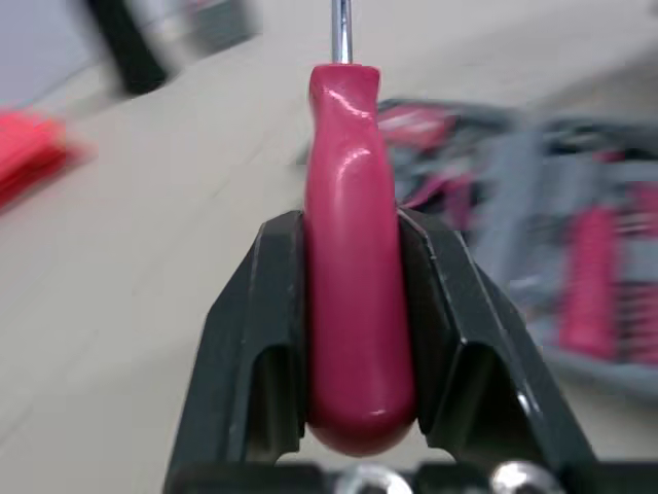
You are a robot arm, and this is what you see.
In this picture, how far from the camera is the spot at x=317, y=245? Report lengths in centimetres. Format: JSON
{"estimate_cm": 7.7}
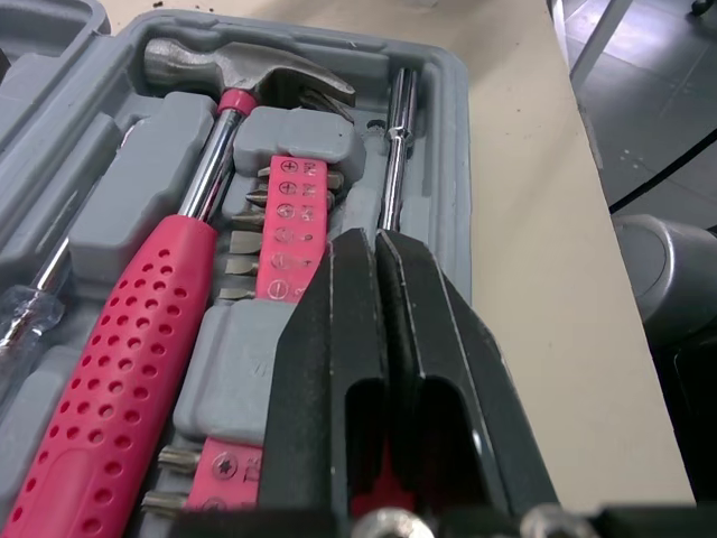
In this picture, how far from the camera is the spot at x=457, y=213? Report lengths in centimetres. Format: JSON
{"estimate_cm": 12.3}
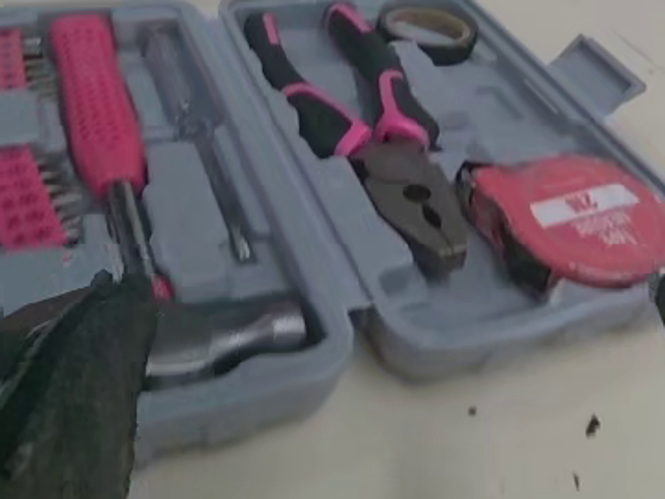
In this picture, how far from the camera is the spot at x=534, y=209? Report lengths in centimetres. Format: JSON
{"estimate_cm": 24.0}
